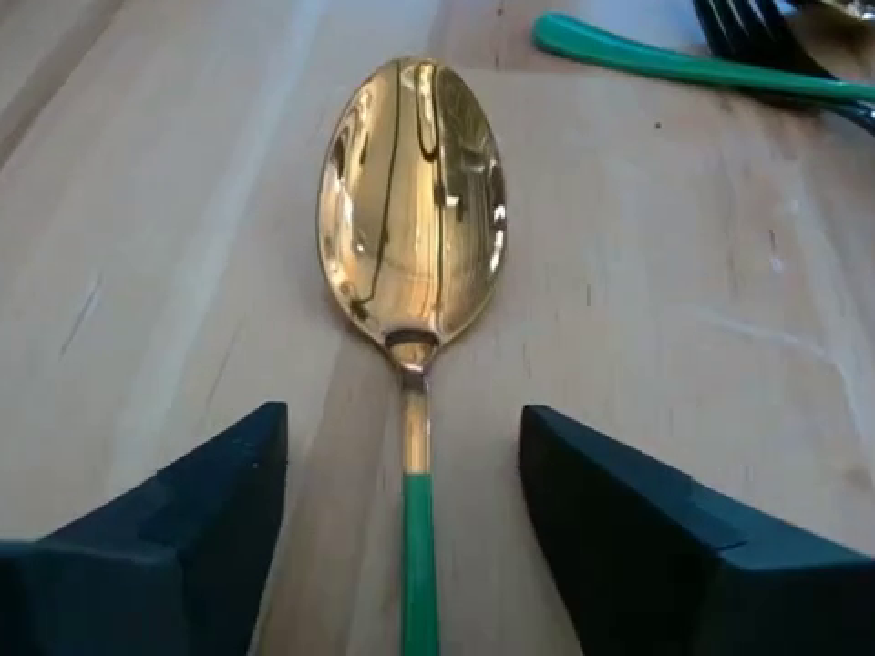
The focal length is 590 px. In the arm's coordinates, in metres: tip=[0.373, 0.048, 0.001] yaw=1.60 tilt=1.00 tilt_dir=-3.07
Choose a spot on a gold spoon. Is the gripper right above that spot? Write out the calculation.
Gold spoon: at (412, 219)
Spot straight below the gripper: (405, 440)
Gap right in the image ≈ 0.004 m
Gap up in the image ≈ 0.041 m
Image right, in the arm's axes = (cos(yaw), sin(yaw)) = (cos(1.60), sin(1.60)) = (-0.029, 1.000)
Image up, in the arm's axes = (-sin(yaw), cos(yaw)) = (-1.000, -0.029)
Move = gap right · image right + gap up · image up = 0.004 · (-0.029, 1.000) + 0.041 · (-1.000, -0.029) = (-0.041, 0.003) m
Target = tip + move = (0.373, 0.048) + (-0.041, 0.003) = (0.332, 0.051) m
Length of the move = √((-0.041)² + 0.003²) = 0.041 m
Lined up (within 0.02 m)? 0.041 ≥ 0.02, so no
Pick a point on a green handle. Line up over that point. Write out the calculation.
Green handle: at (567, 37)
Spot straight below the gripper: (405, 440)
Gap right in the image ≈ 0.056 m
Gap up in the image ≈ 0.122 m
Image right, in the arm's axes = (cos(yaw), sin(yaw)) = (cos(1.60), sin(1.60)) = (-0.029, 1.000)
Image up, in the arm's axes = (-sin(yaw), cos(yaw)) = (-1.000, -0.029)
Move = gap right · image right + gap up · image up = 0.056 · (-0.029, 1.000) + 0.122 · (-1.000, -0.029) = (-0.124, 0.052) m
Target = tip + move = (0.373, 0.048) + (-0.124, 0.052) = (0.249, 0.100) m
Length of the move = √((-0.124)² + 0.052²) = 0.134 m
Already lined up (within 0.02 m)? 0.134 ≥ 0.02, so no
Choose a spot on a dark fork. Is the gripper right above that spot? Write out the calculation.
Dark fork: at (744, 26)
Spot straight below the gripper: (405, 440)
Gap right in the image ≈ 0.109 m
Gap up in the image ≈ 0.126 m
Image right, in the arm's axes = (cos(yaw), sin(yaw)) = (cos(1.60), sin(1.60)) = (-0.029, 1.000)
Image up, in the arm's axes = (-sin(yaw), cos(yaw)) = (-1.000, -0.029)
Move = gap right · image right + gap up · image up = 0.109 · (-0.029, 1.000) + 0.126 · (-1.000, -0.029) = (-0.129, 0.105) m
Target = tip + move = (0.373, 0.048) + (-0.129, 0.105) = (0.244, 0.153) m
Length of the move = √((-0.129)² + 0.105²) = 0.166 m
Lined up (within 0.02 m)? 0.166 ≥ 0.02, so no
